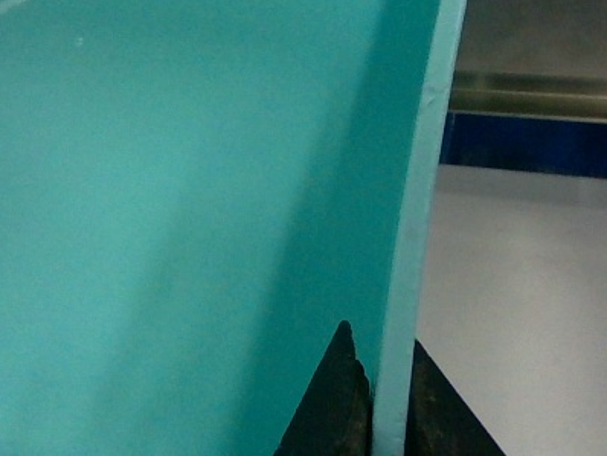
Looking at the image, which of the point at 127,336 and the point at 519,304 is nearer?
the point at 127,336

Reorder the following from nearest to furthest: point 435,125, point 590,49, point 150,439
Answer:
point 435,125 < point 150,439 < point 590,49

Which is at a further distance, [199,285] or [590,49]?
[590,49]

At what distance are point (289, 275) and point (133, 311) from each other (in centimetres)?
4.9

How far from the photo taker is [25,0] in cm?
22.5

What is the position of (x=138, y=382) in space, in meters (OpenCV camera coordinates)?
(-0.049, 0.046, 0.185)

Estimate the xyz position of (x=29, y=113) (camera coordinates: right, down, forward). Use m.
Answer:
(-0.095, -0.040, 0.214)

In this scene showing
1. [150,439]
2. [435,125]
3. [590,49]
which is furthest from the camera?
[590,49]

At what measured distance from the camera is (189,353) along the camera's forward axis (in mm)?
186

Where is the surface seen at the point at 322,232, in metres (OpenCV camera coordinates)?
(0.006, 0.001, 0.192)

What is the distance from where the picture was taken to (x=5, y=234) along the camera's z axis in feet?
0.67

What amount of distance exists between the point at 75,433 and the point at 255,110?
0.11m

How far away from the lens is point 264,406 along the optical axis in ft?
0.59

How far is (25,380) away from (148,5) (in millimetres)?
133

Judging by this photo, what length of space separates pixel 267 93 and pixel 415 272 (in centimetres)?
13.2

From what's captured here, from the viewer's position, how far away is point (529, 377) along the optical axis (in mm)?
366

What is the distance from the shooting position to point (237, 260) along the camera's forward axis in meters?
0.19

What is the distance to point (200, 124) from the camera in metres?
0.20

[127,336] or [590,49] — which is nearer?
[127,336]

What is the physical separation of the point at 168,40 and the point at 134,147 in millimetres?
41

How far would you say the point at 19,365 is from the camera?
0.19m

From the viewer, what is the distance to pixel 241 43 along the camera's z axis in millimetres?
211

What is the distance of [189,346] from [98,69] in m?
0.10
